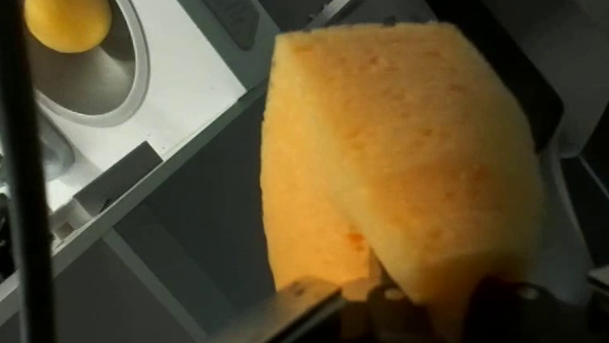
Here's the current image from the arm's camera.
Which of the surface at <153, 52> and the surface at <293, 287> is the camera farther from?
The surface at <153, 52>
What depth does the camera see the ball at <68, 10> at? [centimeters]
46.8 cm
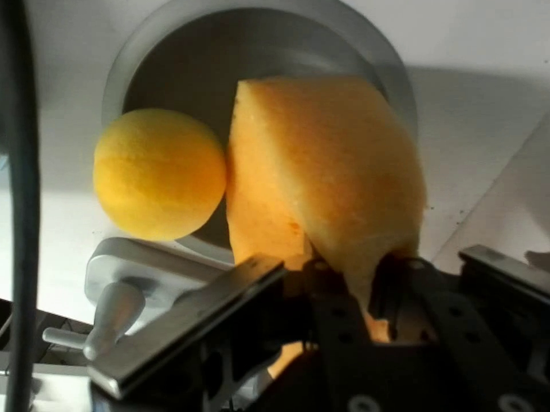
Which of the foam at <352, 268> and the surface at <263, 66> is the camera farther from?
The surface at <263, 66>
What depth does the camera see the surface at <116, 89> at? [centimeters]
21.3 cm
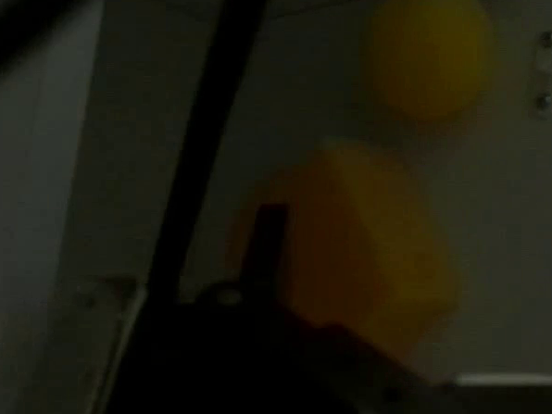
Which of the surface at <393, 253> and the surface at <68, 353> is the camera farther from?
The surface at <393, 253>
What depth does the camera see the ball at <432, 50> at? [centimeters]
31.6 cm
